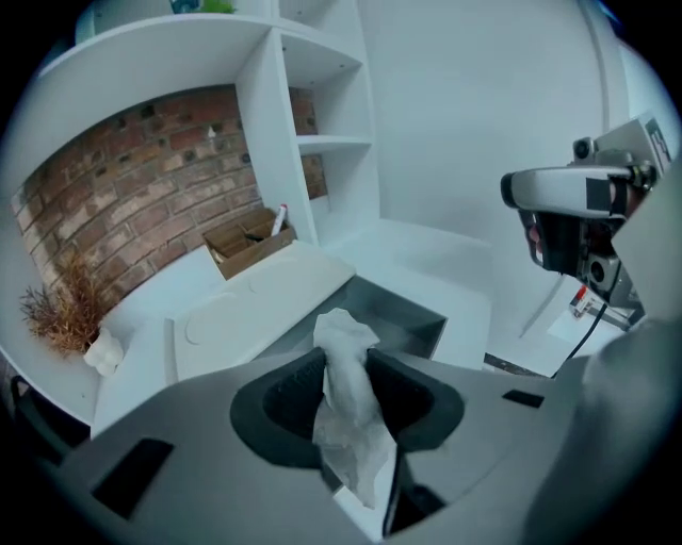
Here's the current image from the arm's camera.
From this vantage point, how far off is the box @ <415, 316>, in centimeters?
17.1 cm

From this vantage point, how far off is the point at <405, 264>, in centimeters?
31.5 cm

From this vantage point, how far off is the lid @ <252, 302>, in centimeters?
17.4 cm

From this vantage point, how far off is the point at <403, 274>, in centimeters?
29.3 cm

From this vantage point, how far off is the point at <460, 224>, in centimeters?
44.9 cm

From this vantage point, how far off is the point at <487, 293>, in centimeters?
22.2 cm

